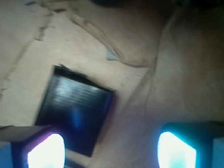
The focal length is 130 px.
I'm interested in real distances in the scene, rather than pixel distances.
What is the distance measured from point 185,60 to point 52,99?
103 millimetres

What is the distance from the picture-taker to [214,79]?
0.103 meters

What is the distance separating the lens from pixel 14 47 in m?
0.094

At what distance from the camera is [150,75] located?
0.331ft

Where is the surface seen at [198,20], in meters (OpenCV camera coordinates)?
(0.070, -0.052, 0.101)

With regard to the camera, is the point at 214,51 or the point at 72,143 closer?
the point at 72,143

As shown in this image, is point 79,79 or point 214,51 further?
point 214,51

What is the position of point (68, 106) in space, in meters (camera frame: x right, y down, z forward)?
(-0.027, 0.015, 0.080)

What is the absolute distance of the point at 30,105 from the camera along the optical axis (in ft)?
0.314

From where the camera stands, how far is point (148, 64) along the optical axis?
101 millimetres

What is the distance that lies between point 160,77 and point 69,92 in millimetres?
69

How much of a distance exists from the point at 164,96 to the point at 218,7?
8.9 centimetres

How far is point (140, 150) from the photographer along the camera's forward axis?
0.335 feet

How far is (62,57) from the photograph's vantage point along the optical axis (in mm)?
97

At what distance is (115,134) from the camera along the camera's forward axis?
101 mm

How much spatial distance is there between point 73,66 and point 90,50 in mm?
17
